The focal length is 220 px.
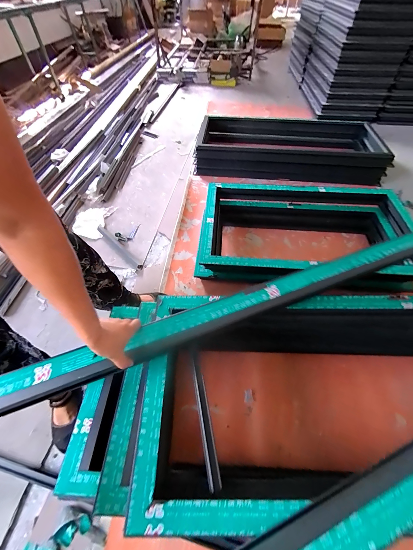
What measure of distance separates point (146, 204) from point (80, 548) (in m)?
1.428

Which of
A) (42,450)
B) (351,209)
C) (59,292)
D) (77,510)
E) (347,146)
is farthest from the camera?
(347,146)

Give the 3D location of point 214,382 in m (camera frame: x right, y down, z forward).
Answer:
(0.028, 0.379, 0.784)

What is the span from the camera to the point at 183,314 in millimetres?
542

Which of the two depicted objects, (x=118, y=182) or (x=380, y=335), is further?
(x=118, y=182)

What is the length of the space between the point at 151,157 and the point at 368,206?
1582 mm

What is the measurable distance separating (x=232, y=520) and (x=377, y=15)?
2728 mm

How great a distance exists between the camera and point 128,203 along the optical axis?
1424 mm

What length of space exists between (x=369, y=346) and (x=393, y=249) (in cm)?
36.8

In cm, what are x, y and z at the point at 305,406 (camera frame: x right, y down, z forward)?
(34.1, 45.7, 77.5)

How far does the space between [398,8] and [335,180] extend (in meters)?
1.218

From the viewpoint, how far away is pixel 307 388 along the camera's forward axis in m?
0.806

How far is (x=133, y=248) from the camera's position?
4.028 ft

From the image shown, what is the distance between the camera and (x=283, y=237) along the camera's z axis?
1.235m

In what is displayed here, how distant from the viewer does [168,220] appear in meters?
1.356

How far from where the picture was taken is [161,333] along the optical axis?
1.701 feet

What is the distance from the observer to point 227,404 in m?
0.759

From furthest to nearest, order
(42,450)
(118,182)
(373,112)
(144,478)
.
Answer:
(373,112) → (118,182) → (42,450) → (144,478)

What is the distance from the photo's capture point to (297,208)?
1.215 m

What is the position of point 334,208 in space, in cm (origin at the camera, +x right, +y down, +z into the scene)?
(68.7, -35.9, 120.3)

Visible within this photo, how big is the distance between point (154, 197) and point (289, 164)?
929 millimetres

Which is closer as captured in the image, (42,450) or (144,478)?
(144,478)

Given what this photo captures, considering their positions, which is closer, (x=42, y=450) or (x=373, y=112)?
(x=42, y=450)
